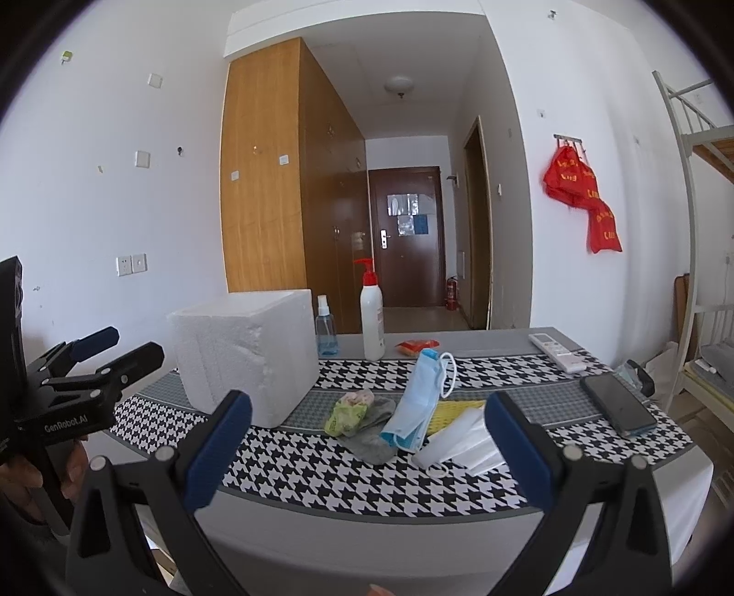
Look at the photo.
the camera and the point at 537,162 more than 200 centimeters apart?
No

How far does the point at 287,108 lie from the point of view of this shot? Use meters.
1.355 meters

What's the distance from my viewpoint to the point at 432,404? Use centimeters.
33.7 centimeters

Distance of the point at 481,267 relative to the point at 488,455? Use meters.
2.754 meters

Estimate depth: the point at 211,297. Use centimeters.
155.5 centimeters

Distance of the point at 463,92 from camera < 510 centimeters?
Yes

